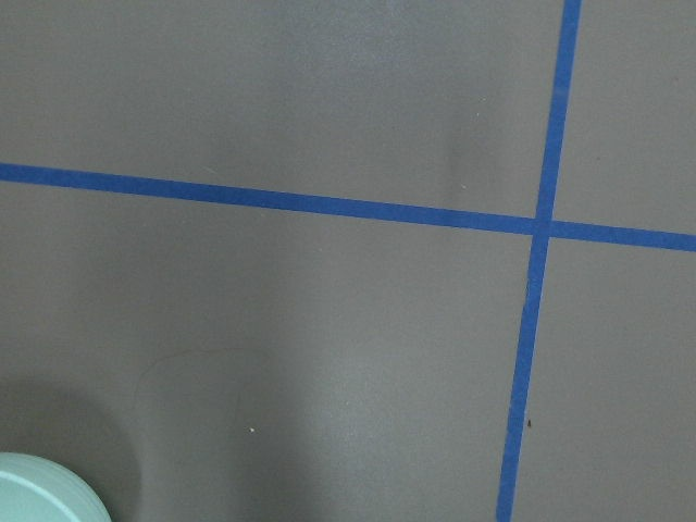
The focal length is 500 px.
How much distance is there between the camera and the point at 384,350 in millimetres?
304

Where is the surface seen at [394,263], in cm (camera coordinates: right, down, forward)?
(2.8, 0.3, 30.0)

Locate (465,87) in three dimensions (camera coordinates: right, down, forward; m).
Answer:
(0.069, -0.101, 0.294)

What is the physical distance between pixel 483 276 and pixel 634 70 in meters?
0.152

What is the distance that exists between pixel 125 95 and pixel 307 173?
0.112 m

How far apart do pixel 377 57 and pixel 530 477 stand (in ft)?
0.896

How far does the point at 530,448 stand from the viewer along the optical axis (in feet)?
1.025

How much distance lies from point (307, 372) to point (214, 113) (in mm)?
162

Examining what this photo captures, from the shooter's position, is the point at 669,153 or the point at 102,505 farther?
the point at 669,153

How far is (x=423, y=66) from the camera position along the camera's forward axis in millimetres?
292

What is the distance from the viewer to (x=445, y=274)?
11.89 inches

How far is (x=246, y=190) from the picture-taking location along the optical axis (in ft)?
0.964

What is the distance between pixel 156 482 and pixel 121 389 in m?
0.061

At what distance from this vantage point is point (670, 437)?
316 millimetres

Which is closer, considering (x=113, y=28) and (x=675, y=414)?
(x=113, y=28)

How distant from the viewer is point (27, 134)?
0.939 feet

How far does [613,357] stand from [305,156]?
226 mm

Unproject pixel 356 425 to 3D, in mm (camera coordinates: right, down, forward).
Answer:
(5, 102, 307)

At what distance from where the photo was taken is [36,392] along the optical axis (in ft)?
0.975

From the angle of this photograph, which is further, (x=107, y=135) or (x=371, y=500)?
(x=371, y=500)

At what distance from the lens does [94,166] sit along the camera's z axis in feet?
0.949
